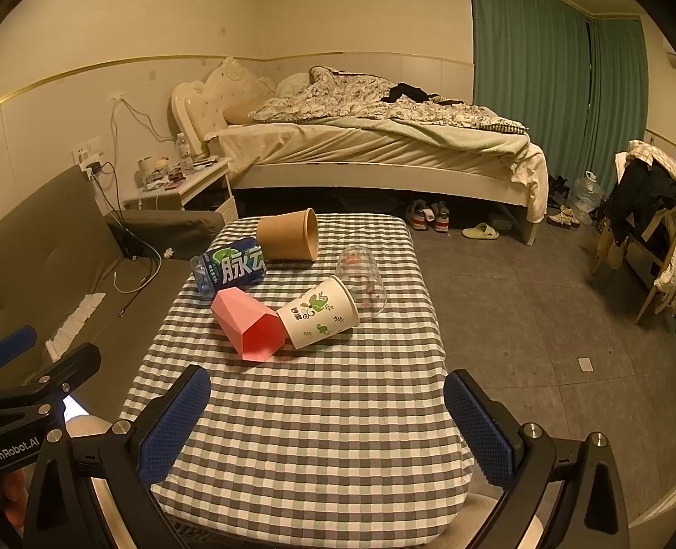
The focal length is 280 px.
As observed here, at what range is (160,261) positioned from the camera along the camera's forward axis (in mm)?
848

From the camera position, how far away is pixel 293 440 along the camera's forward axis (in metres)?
0.240

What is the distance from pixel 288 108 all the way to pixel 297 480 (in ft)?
5.534

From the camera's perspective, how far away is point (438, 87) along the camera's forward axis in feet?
7.105

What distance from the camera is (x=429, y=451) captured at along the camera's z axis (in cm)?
22.4

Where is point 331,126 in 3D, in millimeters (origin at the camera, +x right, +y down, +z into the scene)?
(-26, -768, 1309)

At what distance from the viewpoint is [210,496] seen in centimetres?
18.3

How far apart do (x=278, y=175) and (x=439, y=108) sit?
3.421 feet

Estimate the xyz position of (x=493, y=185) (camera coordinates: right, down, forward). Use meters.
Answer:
(0.833, -0.483, 1.282)

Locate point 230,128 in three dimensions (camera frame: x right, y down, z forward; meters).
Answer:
(-0.627, -0.880, 1.425)

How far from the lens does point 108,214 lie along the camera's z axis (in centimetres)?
84.0

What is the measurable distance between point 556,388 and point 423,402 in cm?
89.6

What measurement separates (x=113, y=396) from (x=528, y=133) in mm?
3622

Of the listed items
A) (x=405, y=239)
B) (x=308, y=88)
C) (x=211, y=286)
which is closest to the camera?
(x=211, y=286)

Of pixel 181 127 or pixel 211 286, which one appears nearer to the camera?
pixel 211 286

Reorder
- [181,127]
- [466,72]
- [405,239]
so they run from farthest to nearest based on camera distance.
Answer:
[466,72] → [181,127] → [405,239]

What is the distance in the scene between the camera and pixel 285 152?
137.3cm

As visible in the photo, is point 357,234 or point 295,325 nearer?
point 295,325

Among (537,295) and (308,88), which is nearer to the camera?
(537,295)

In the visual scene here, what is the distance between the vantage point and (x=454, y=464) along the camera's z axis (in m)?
0.209

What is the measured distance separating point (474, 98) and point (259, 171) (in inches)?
90.40

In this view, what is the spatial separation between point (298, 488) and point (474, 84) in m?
3.147

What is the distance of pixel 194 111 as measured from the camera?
1263 mm
